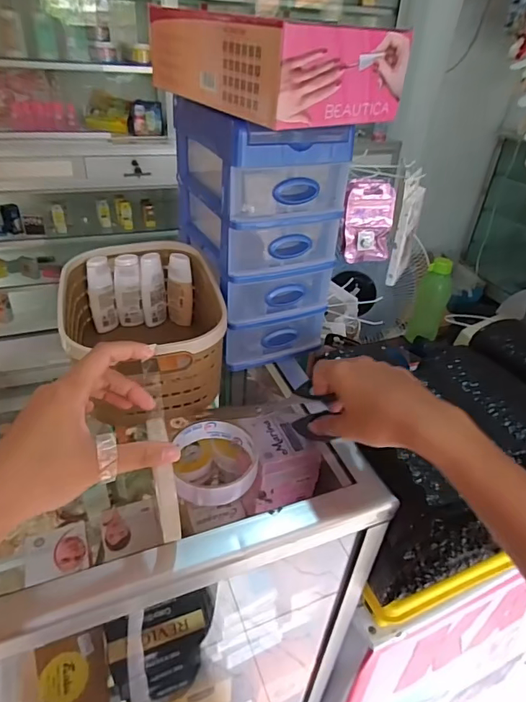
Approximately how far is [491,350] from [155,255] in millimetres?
475

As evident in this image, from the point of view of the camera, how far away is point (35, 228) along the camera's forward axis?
5.333 feet

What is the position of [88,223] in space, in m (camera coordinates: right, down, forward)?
(-0.651, -0.474, 1.689)

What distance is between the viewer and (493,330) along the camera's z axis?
2.096 feet

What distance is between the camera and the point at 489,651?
2.651 ft

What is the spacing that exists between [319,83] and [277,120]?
4.3 cm

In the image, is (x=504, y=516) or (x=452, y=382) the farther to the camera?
(x=452, y=382)

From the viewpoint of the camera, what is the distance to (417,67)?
1.949 meters

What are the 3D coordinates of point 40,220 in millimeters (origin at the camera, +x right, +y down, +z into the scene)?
(-797, -467, 1626)

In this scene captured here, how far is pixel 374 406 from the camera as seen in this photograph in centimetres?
33.3

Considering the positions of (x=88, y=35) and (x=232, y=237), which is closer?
(x=232, y=237)

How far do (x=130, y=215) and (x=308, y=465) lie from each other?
1470 mm

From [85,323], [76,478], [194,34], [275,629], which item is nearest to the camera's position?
[76,478]

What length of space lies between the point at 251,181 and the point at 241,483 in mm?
317

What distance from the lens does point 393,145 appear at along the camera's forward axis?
191.7cm

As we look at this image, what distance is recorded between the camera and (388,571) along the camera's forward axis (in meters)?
0.448

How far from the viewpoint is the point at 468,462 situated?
11.80 inches

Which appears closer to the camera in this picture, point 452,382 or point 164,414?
point 164,414

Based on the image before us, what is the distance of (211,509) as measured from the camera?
58.9 centimetres

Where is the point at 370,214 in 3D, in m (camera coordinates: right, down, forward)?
(0.132, -0.168, 0.559)

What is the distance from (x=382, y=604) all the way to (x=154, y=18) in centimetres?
63.1

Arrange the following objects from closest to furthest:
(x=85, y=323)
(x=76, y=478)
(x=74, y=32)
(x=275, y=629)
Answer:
(x=76, y=478) → (x=275, y=629) → (x=85, y=323) → (x=74, y=32)

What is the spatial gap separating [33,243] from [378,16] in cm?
160.1
